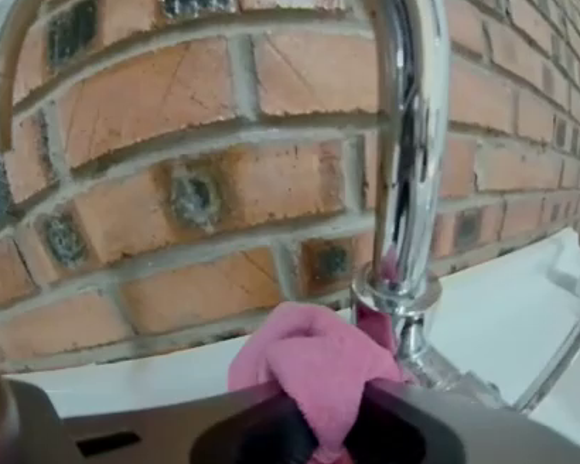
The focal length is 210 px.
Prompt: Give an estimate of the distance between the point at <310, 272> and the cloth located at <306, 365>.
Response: about 0.079 m

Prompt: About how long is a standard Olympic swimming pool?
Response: A standard Olympic swimming pool is 50 metres long.

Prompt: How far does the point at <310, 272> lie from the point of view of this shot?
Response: about 0.151 m

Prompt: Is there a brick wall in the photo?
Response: Yes, a brick wall fills the background.

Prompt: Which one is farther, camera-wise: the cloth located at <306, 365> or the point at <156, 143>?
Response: the point at <156, 143>

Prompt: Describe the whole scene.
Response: A gripper holds a piece of soft fabric next to a shiny metal faucet. The faucet stands on a white surface in front of a wall of orange-brown bricks with pale mortar, some marked with dark spots.

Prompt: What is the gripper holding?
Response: A pink cloth

